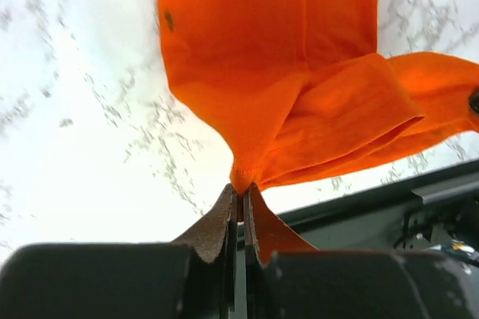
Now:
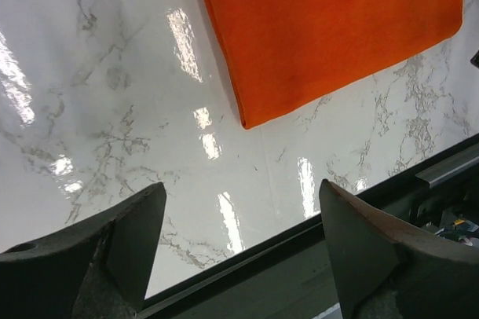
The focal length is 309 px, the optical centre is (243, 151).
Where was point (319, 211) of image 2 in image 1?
[314, 201]
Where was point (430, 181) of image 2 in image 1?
[424, 197]
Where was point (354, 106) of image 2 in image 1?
hidden
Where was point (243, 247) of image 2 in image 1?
hidden
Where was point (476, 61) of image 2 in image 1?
moved
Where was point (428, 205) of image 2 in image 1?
[420, 218]
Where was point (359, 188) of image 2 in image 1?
[352, 189]
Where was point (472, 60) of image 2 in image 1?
moved
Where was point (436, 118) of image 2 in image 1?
hidden
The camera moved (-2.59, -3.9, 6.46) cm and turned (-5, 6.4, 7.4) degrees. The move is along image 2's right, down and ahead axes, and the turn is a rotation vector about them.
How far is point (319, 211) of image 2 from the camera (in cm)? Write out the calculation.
Match in image 1: (314, 201)
Lens distortion: small
Corrected for the turn = (314, 201) rotated by (5, -6.4, -7.4) degrees = (282, 166)
Shift in y = 166 - 211 = -45 px
Pixels from centre = 166 - 151 = 15 px
Depth = (focal length · move down - pixels from centre · move ahead) / shift = (309 · (-3.9) - 15 · 6.46) / (-45) = (-1205.1 - 96.9) / (-45) = -1302 / (-45) = 28.9 cm
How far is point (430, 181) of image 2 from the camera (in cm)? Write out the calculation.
Match in image 1: (424, 197)
Lens distortion: small
Corrected for the turn = (424, 197) rotated by (5, -6.4, -7.4) degrees = (382, 148)
Shift in x = 382 - 430 = -48 px
Pixels from centre = 382 - 243 = 139 px
Depth = (focal length · move right - pixels from centre · move ahead) / shift = (309 · (-2.59) - 139 · 6.46) / (-48) = (-800.31 - 897.94) / (-48) = -1698.25 / (-48) = 35.4 cm
